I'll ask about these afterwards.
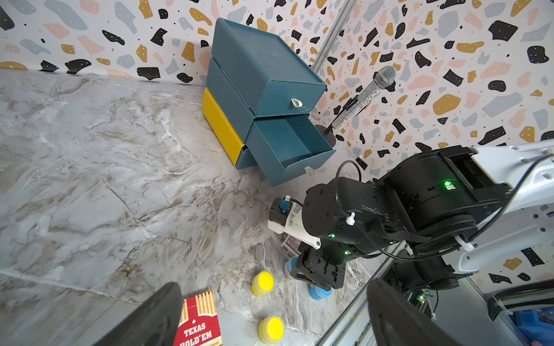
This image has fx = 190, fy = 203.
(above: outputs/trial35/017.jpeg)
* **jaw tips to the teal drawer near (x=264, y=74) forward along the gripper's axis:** 31.4 centimeters
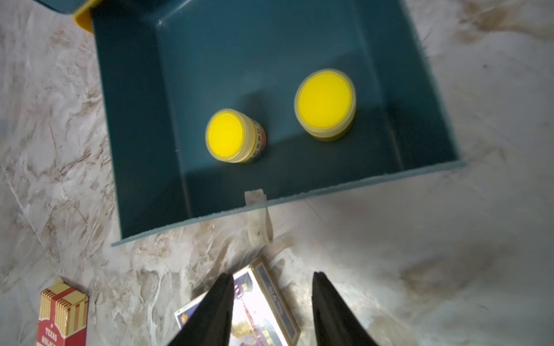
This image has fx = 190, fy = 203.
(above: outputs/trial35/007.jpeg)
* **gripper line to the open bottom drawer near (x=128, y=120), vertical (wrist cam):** up: 5.4 centimeters
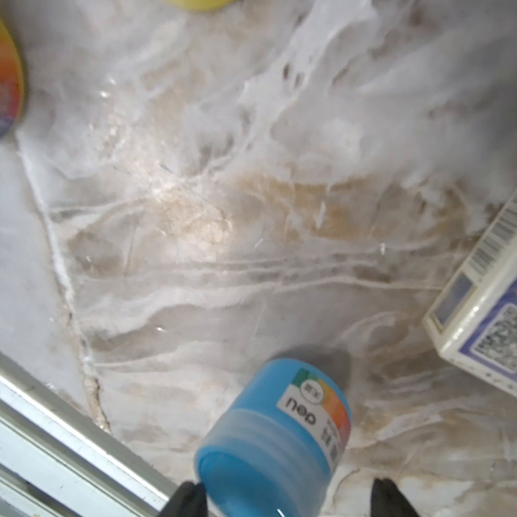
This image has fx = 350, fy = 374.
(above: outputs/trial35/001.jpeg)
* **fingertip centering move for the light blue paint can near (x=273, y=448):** left: 0.5 centimeters, then up: 1.5 centimeters
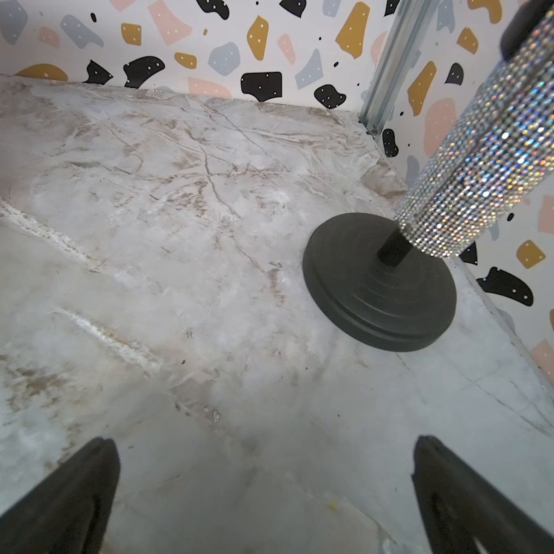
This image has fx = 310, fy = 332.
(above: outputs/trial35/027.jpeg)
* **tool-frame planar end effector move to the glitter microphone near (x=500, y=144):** right: 8.0 centimeters, then up: 7.8 centimeters
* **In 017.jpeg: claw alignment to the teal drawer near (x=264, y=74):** left: 1.7 centimeters, then up: 8.8 centimeters
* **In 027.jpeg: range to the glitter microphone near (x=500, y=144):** 10.7 centimeters
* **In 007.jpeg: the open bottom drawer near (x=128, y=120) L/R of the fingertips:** left
